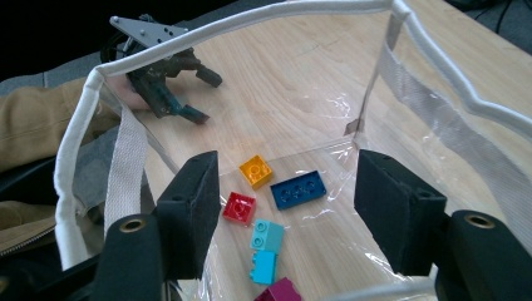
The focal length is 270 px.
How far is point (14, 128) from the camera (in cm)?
37.3
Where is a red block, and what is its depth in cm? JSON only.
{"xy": [239, 210], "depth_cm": 32.6}
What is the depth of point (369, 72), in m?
0.435
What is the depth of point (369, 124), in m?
0.387
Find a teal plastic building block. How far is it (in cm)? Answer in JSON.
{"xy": [269, 231], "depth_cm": 29.5}
